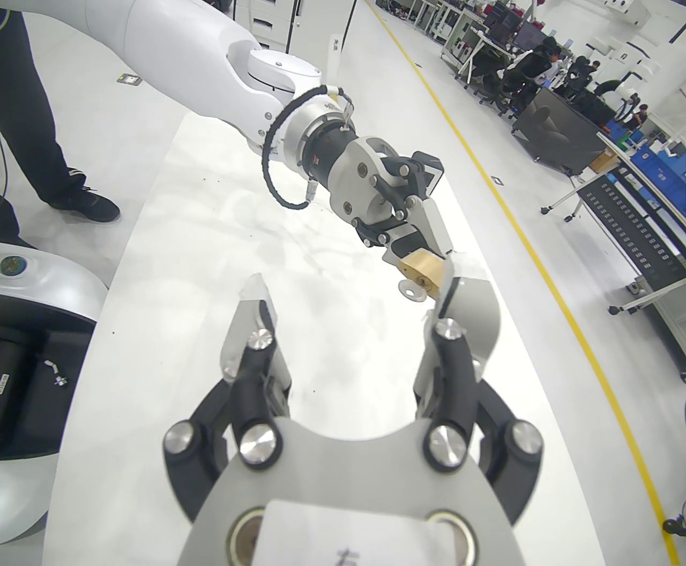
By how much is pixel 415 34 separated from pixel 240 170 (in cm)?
687.6

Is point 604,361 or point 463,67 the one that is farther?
point 463,67

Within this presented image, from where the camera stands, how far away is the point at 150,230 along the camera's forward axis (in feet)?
1.072

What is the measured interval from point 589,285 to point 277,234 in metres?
2.677

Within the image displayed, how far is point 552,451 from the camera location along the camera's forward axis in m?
0.329

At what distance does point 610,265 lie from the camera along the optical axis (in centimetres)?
237.2

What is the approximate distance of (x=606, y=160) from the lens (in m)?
3.861

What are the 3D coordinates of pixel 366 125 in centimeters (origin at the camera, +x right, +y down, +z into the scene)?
(19.5, -122.6, 221.1)

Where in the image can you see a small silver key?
[412,290]

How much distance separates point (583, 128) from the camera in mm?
3035

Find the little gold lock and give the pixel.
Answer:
[420, 270]

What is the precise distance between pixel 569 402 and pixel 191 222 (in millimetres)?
1846

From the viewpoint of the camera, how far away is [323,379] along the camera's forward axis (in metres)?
0.295

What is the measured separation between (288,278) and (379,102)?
2827 mm

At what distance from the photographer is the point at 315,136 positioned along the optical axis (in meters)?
0.225

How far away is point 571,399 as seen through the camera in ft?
4.173

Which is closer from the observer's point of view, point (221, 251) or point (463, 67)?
point (221, 251)

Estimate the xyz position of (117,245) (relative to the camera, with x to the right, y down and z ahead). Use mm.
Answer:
(-937, -86, 996)

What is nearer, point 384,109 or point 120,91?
point 120,91
